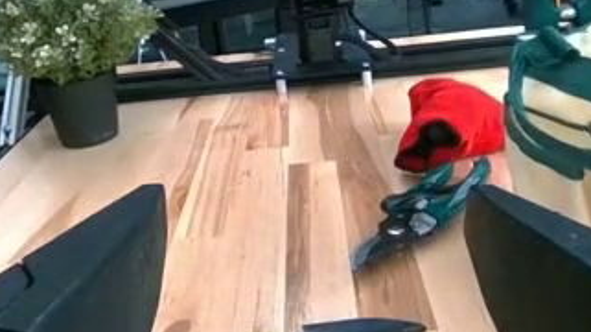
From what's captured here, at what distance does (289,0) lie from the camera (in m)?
0.705

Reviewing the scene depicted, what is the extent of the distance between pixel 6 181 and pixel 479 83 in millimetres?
530

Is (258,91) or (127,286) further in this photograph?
(258,91)

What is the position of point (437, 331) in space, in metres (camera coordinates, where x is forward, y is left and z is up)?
(0.353, -0.080, -0.092)

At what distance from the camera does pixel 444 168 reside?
1.564 ft

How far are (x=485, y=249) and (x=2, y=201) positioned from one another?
53.6 centimetres

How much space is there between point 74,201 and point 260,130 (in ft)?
0.675

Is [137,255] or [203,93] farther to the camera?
[203,93]

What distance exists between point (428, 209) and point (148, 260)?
363mm

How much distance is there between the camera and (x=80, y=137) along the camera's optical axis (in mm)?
642

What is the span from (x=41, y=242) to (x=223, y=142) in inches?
8.26

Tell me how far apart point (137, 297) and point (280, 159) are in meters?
0.489

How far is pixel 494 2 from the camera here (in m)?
3.835

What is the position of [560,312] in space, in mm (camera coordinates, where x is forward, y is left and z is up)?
(83, -35, -19)

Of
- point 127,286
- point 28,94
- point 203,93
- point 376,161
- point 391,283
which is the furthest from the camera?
point 203,93

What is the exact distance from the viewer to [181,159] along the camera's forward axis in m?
0.593

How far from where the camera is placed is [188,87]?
2.516 feet

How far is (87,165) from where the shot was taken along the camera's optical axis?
0.604 meters

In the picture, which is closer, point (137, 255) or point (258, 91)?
point (137, 255)

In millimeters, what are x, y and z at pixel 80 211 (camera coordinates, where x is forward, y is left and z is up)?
(519, 188, -39)

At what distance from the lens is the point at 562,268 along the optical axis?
0.266ft

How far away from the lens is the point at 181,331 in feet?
1.230

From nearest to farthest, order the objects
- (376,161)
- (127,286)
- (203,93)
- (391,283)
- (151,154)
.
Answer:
(127,286), (391,283), (376,161), (151,154), (203,93)
